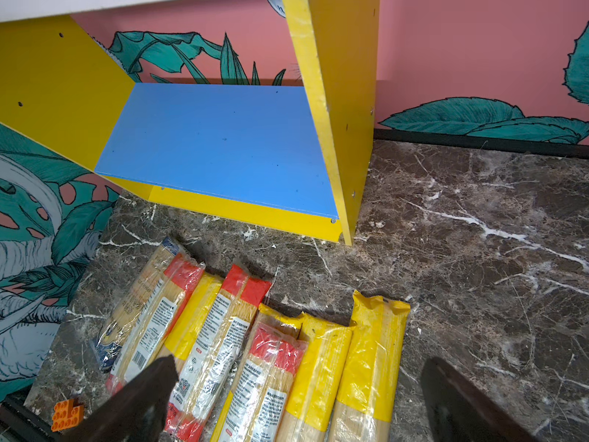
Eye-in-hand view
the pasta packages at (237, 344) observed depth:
43 cm
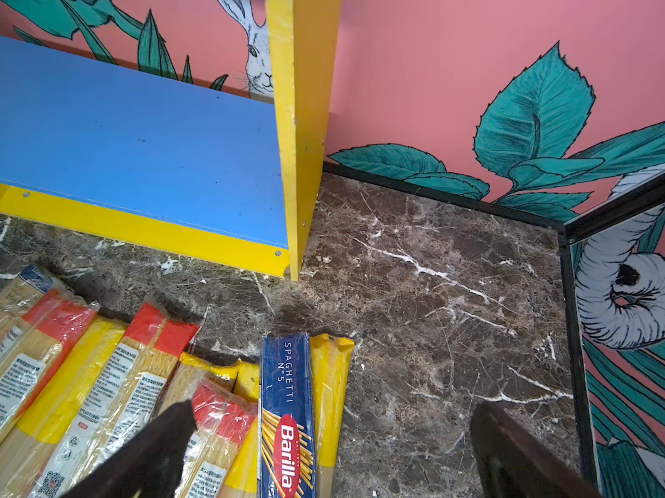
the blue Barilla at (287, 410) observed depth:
35 cm
